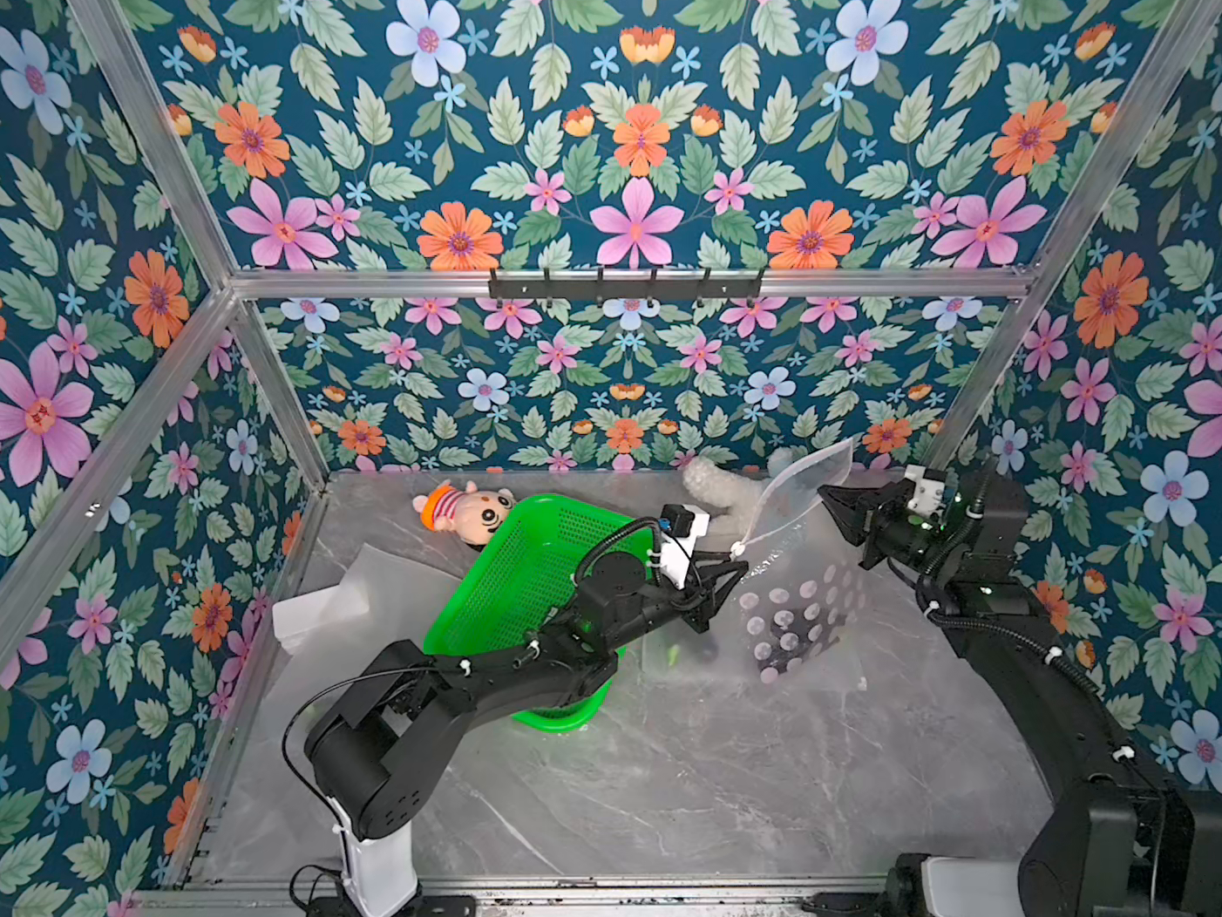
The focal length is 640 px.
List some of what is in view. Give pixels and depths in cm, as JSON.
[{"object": "green plastic basket", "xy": [522, 570], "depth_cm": 106.0}, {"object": "white teddy bear", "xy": [716, 491], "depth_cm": 106.9}, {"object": "cartoon doll head toy", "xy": [478, 517], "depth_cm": 105.7}, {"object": "white plastic box", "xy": [292, 619], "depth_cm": 96.9}]
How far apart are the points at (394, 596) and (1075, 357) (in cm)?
106.2
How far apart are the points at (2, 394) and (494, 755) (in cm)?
67.9
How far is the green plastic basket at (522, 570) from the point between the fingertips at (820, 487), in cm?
49.5
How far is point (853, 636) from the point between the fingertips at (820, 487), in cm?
30.2
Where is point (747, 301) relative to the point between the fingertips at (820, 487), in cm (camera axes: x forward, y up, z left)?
14.9, 28.6, 5.5
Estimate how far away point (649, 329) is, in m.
1.035
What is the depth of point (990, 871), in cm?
55.4
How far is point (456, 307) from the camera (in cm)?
100.0
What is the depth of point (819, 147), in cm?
81.6
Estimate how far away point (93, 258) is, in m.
0.721
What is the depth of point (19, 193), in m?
0.631
